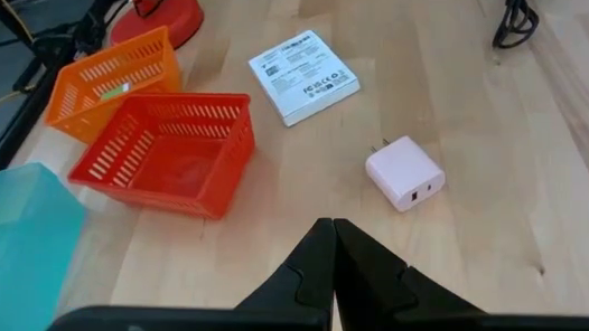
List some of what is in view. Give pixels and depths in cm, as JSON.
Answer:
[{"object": "pink cube", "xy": [404, 173], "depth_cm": 27.5}]

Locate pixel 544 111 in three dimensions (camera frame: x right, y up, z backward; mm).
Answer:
(208, 45, -303)

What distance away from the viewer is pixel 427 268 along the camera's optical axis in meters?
0.254

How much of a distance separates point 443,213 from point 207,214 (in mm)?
191

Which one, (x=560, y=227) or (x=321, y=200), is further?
(x=321, y=200)

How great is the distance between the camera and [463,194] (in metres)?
0.280

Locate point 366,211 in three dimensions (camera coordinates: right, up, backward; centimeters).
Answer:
(5.8, -3.7, -29.2)

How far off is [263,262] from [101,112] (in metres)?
0.262

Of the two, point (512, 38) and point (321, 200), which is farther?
point (512, 38)

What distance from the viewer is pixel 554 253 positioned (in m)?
0.239

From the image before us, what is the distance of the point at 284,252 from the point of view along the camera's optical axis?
0.291 m

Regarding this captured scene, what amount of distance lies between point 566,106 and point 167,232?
36.1 cm

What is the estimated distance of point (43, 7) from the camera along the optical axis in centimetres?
324.5

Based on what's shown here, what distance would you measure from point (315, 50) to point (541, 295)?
30.7cm

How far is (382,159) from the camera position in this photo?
0.288m

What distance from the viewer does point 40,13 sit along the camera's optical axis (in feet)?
10.388

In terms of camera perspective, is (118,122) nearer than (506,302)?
No

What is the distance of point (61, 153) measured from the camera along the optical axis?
17.79 inches
